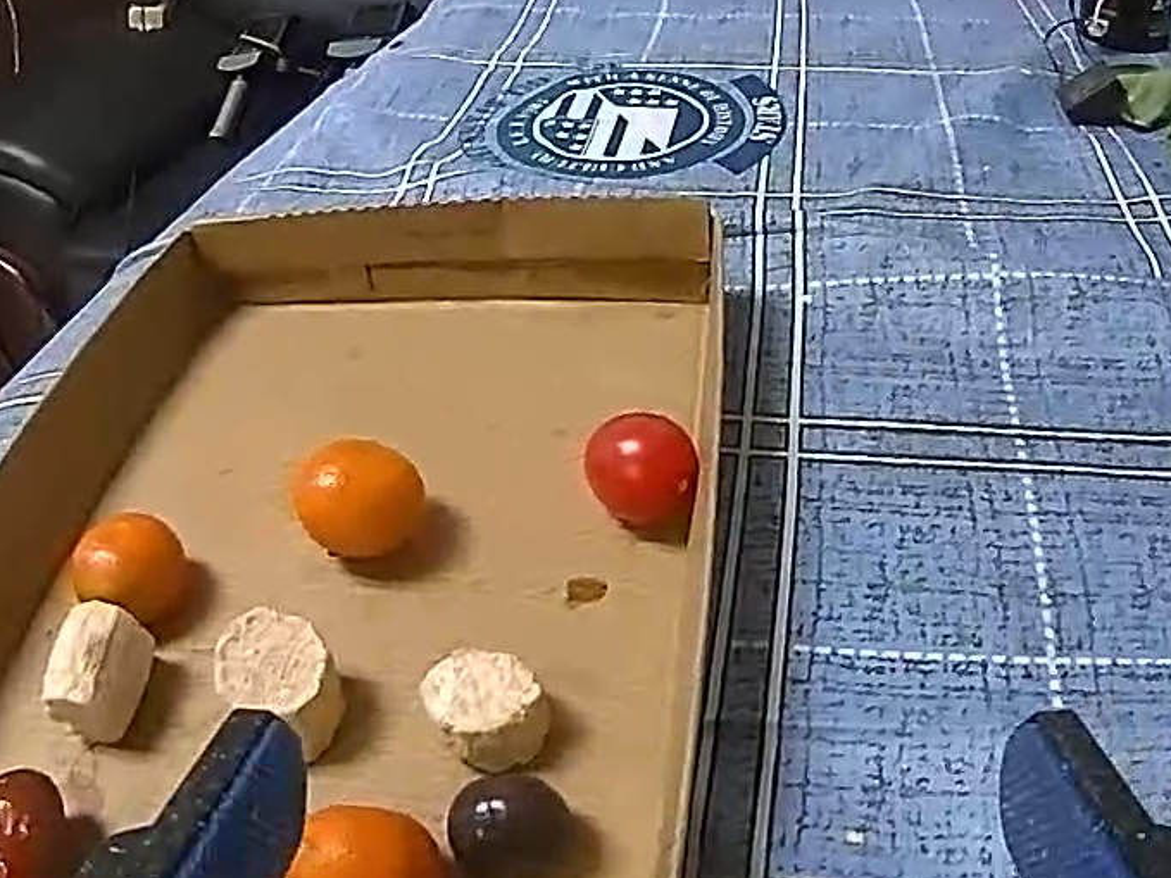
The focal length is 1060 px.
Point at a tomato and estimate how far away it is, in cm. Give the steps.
Location: (642, 466)
Edge pixels: (631, 533), (648, 412)
Apparent size = √((648 − 631)² + (533 − 412)²) = 122 px
True size ≈ 3.3 cm
Distance from the camera = focal length × true size / apparent size = 1060 × 3.3 / 122 = 28.7 cm
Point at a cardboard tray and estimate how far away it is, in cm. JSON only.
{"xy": [473, 233], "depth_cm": 36.8}
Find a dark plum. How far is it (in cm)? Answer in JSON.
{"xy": [511, 821], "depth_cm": 20.6}
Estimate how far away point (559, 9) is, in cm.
61.7
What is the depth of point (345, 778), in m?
0.233
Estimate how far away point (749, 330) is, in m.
0.364
